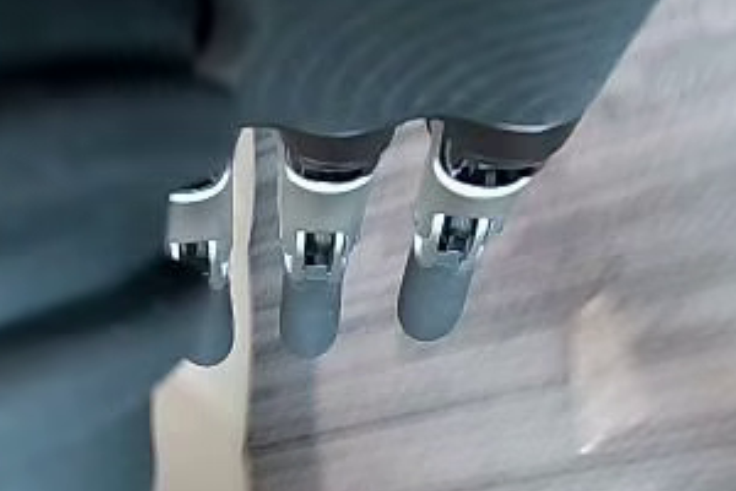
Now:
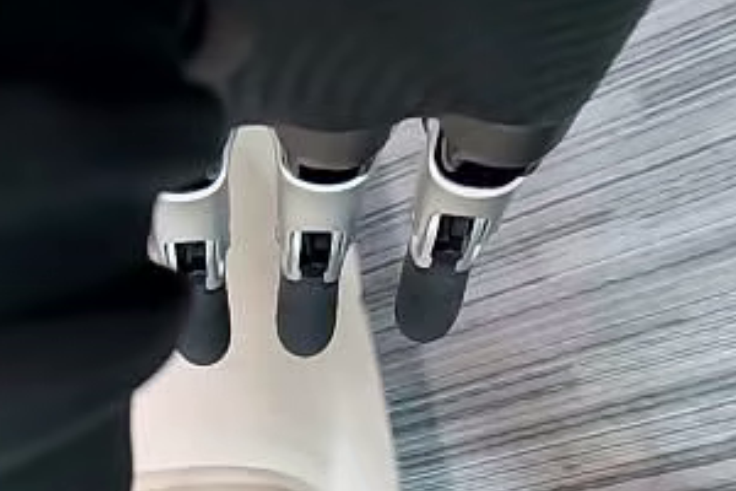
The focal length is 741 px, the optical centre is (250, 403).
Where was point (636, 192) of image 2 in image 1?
out of view
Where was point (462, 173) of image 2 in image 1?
on the gripper
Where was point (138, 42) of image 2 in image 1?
on the gripper
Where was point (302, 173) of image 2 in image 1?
on the gripper
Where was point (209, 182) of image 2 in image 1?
on the gripper
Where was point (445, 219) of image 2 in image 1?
on the gripper
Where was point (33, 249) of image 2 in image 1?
on the gripper
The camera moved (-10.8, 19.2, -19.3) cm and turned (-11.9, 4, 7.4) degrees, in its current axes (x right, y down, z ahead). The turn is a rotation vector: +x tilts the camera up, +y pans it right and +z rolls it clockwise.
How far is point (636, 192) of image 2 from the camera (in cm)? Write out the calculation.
Same point in image 1: out of view, so can't triangulate
Estimated depth ≈ 58.1 cm
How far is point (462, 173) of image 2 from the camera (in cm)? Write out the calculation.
Same point in image 1: it moves with the camera, so can't triangulate
Estimated depth ≈ 13.4 cm
